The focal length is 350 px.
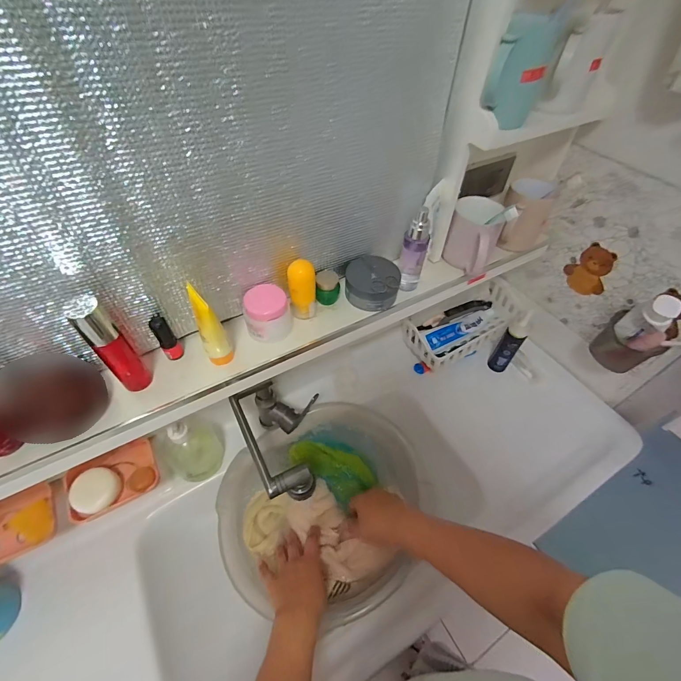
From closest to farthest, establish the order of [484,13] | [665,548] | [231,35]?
1. [231,35]
2. [484,13]
3. [665,548]

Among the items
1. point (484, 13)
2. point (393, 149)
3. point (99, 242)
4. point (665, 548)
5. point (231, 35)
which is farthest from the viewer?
point (665, 548)

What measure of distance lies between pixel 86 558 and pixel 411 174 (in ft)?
2.526

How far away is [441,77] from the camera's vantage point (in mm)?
432

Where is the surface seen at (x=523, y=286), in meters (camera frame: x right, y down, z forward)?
(0.412, -0.121, 0.795)

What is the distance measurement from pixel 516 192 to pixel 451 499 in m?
0.536

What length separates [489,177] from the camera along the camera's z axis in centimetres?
61.0

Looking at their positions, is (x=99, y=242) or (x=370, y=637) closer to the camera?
(x=99, y=242)

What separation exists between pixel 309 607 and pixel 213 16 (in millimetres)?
608

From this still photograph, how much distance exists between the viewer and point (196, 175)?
1.123 ft

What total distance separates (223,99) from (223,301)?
23.4cm

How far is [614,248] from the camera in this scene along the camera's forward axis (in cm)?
60.7

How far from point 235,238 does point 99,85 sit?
17.1cm

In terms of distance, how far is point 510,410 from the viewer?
29.88 inches

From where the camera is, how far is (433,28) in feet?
1.305

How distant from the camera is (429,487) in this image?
0.575m

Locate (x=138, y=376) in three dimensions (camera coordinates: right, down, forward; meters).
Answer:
(-0.247, 0.044, 0.430)

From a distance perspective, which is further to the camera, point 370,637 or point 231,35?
point 370,637

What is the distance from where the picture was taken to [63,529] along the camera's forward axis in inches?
20.14

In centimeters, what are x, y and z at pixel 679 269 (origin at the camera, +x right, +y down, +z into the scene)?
(51.2, -10.7, 53.2)

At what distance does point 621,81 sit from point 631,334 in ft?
1.242

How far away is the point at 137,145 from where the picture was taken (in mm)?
305
